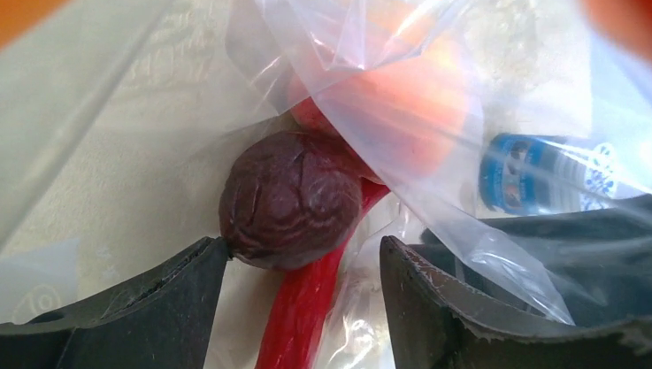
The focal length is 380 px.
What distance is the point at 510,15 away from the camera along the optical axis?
0.960 ft

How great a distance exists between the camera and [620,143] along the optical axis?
0.411 metres

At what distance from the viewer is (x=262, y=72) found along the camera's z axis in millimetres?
179

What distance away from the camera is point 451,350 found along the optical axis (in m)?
0.072

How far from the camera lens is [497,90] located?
295mm

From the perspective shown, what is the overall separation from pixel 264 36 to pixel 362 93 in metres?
0.061

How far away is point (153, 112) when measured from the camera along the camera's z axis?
15.4 centimetres

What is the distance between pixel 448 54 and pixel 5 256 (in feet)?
0.846

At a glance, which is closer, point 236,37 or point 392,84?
point 236,37

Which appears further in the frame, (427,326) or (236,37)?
(236,37)

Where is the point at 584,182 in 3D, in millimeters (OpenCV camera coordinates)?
(167, -1, 246)

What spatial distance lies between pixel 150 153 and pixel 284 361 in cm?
10.8

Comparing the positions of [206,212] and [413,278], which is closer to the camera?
[413,278]

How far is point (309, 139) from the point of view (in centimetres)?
16.7

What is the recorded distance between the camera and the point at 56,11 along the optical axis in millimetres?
131

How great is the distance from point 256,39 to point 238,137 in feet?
0.152

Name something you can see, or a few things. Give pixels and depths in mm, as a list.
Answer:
- red chili [307,315]: 179 mm

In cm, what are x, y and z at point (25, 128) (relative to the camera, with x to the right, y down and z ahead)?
(-10.5, -2.0, 13.0)
